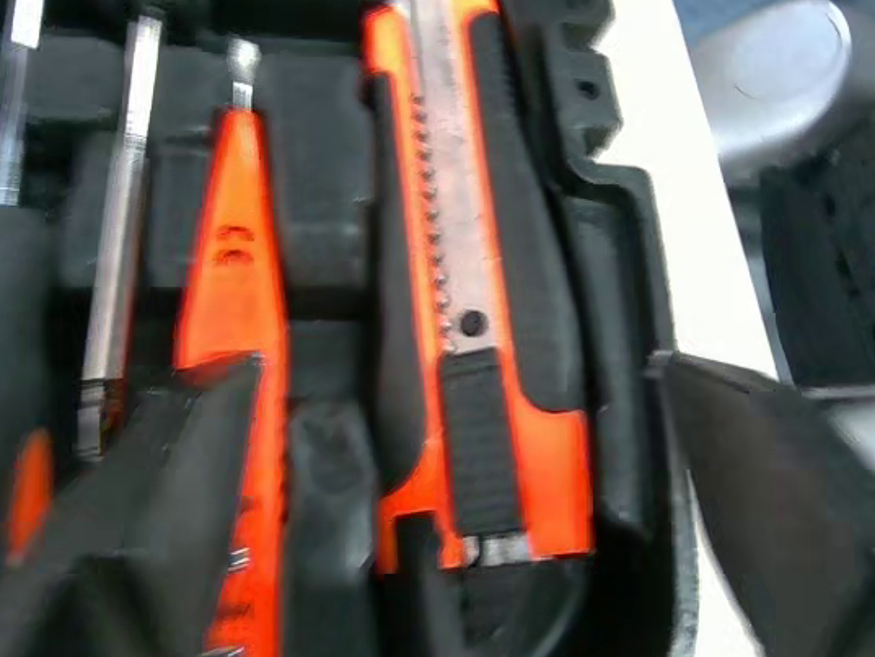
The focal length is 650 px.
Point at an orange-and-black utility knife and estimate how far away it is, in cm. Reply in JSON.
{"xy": [484, 538], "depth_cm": 10.3}
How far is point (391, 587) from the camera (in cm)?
10.3
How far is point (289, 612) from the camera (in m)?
0.094
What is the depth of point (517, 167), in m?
0.125
